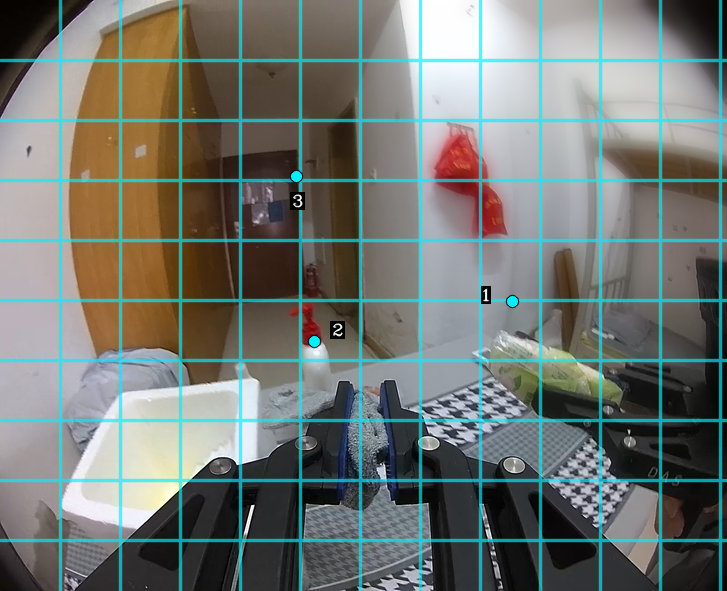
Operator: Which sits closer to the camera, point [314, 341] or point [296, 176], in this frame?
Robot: Point [314, 341]
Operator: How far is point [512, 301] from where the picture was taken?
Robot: 5.9 feet
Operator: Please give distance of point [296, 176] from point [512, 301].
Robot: 10.1 feet
